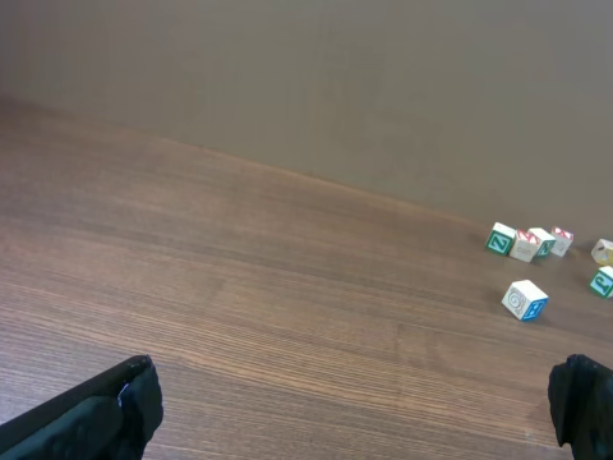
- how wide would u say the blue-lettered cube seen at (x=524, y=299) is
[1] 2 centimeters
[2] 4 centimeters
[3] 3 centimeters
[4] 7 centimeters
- [2] 4 centimeters
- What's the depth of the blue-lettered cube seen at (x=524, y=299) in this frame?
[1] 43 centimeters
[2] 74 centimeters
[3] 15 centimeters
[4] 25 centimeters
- [1] 43 centimeters
